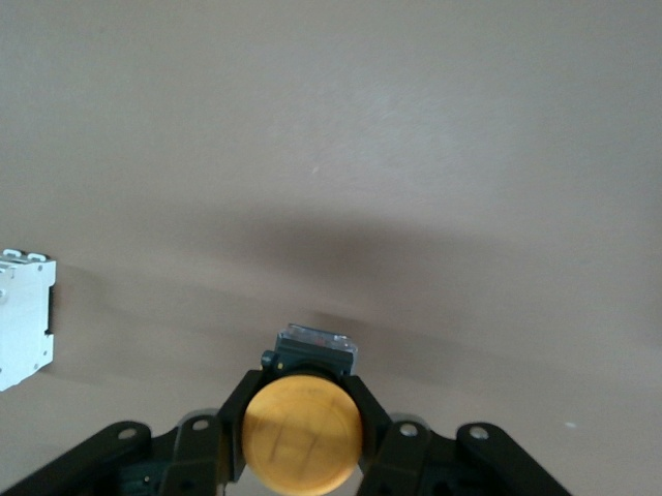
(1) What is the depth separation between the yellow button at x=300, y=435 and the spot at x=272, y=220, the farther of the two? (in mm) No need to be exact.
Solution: 126
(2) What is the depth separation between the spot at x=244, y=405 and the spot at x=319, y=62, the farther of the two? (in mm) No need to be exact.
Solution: 102
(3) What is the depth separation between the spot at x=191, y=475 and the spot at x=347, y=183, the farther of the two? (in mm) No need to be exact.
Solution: 152
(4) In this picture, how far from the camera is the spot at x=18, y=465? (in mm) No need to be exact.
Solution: 292
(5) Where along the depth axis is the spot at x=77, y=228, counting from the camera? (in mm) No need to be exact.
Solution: 260
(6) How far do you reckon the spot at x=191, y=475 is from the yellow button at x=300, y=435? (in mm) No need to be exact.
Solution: 40
